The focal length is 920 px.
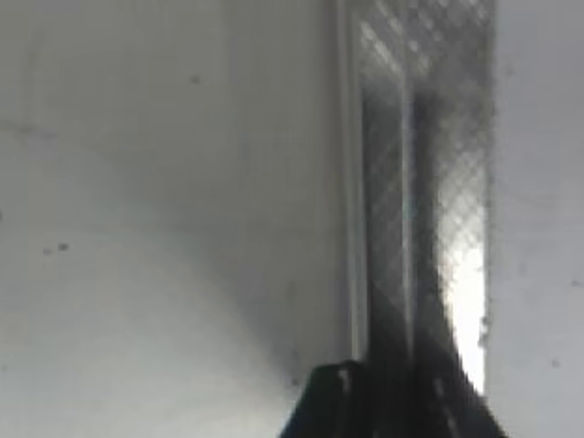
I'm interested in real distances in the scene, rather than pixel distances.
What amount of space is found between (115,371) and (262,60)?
1.71 inches

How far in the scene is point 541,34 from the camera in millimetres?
102

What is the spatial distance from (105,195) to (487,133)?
0.148 feet

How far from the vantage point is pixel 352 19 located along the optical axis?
0.326 feet

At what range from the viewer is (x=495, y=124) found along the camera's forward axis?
104 millimetres

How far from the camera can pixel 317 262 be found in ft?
0.369

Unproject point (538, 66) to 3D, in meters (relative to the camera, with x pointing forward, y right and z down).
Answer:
(0.103, 0.028, -0.017)

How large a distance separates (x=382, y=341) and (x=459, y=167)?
0.023m

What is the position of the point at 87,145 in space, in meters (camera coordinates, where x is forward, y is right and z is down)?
(0.108, -0.023, -0.009)

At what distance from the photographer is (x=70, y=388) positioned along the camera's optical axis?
118 millimetres

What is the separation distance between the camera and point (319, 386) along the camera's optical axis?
109 mm

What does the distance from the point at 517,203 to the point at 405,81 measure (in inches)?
0.83

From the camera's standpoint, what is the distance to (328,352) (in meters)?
0.116

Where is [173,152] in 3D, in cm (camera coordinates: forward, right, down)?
(10.8, -1.4, -0.8)

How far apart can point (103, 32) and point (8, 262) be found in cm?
3.0

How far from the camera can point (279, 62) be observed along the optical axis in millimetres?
103

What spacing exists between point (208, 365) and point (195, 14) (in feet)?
0.145

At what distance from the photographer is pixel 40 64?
0.103 metres
